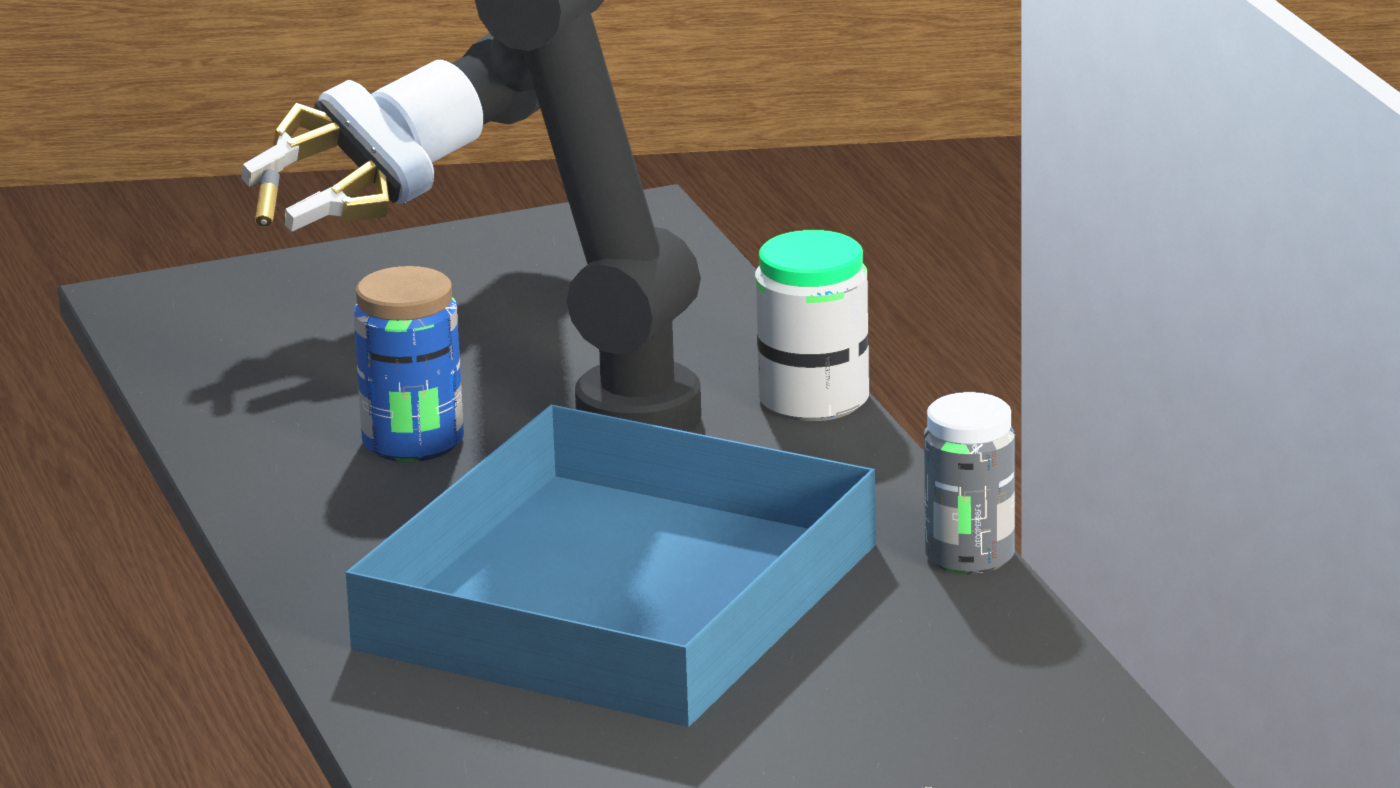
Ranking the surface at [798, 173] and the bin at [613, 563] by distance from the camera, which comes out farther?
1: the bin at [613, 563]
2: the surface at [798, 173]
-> 2
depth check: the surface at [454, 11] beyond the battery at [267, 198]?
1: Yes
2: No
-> 1
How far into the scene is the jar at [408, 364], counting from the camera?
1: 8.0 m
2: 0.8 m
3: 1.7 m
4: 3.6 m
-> 4
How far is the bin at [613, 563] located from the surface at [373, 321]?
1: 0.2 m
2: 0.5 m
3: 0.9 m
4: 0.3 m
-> 4
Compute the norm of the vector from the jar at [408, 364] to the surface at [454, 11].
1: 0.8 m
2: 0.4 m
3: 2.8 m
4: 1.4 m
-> 3
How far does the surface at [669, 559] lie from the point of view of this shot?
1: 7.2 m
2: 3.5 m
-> 2
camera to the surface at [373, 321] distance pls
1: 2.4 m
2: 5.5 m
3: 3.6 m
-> 3
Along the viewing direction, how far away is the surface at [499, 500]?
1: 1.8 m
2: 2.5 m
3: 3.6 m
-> 3
